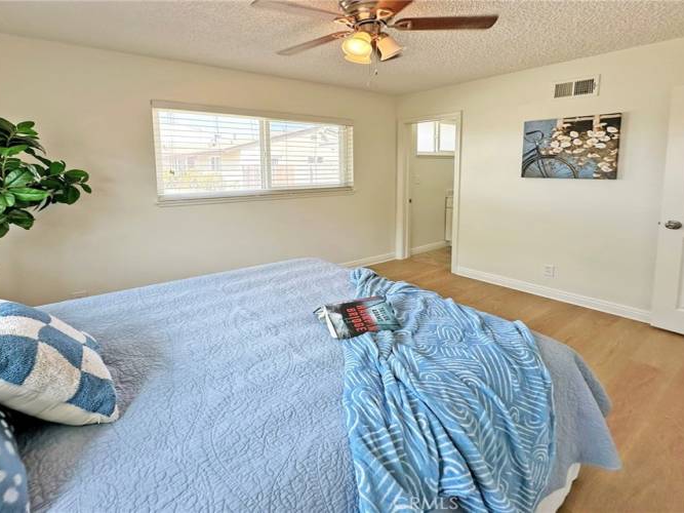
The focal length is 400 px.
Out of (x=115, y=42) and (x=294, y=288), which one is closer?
(x=294, y=288)

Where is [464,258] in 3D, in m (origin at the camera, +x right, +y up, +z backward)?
(1.48, -0.02, -4.98)

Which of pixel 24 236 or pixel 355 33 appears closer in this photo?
pixel 355 33

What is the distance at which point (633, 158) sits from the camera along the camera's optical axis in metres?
3.47

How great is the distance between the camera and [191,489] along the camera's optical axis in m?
0.86

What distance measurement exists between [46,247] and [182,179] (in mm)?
1236

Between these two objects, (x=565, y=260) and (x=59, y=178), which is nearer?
(x=59, y=178)

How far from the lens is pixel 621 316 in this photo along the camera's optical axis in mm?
3661

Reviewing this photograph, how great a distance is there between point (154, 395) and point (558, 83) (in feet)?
13.8

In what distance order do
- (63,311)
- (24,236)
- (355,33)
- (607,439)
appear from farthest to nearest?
1. (24,236)
2. (355,33)
3. (63,311)
4. (607,439)

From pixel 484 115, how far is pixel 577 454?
3748mm

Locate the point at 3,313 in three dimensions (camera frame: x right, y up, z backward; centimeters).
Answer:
(-97, -16, -109)

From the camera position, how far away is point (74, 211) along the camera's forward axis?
3.09 meters

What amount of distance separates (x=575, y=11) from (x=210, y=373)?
118 inches

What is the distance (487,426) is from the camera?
3.78ft

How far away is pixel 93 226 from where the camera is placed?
3.20 m

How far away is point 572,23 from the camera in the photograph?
9.13 ft

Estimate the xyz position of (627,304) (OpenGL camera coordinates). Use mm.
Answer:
(2497, -419, -3649)

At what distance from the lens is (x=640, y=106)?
11.1ft

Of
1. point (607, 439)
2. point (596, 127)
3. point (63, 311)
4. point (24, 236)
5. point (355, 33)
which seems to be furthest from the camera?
point (596, 127)

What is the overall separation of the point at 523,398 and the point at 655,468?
3.67 ft

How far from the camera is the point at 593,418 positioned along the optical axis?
153cm

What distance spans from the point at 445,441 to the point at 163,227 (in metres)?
3.27
